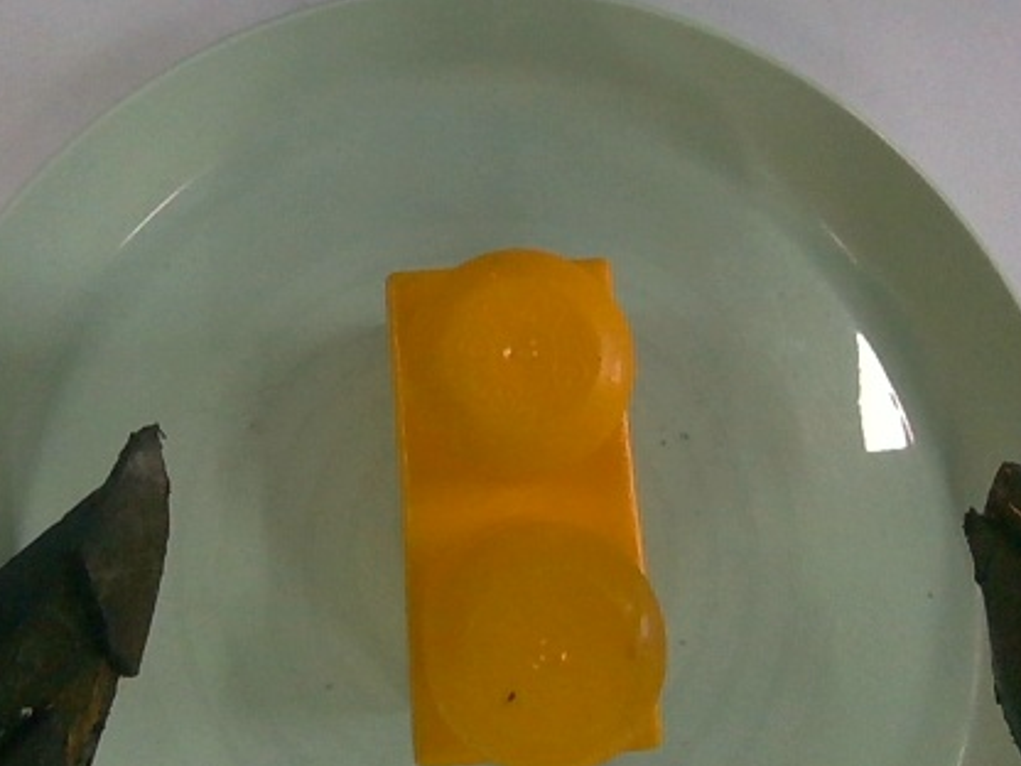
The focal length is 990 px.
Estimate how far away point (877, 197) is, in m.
0.161
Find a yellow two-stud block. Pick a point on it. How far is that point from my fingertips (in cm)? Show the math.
Where the fingertips would meet: pixel (562, 521), depth ≈ 10.0 cm
Yellow two-stud block: pixel (526, 506), depth ≈ 10.4 cm
Ahead = object depth - fingertip depth = 10.4 - 10.0 = 0.4 cm
Right of the fingertips ≈ -0.3 cm
Down from the fingertips ≈ -0.1 cm
Distance = √(ahead² + right² + down²) = √(0.4² + (-0.3)² + (-0.1)²) = 0.5 cm
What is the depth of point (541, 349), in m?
0.109
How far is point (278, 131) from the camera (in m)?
0.165
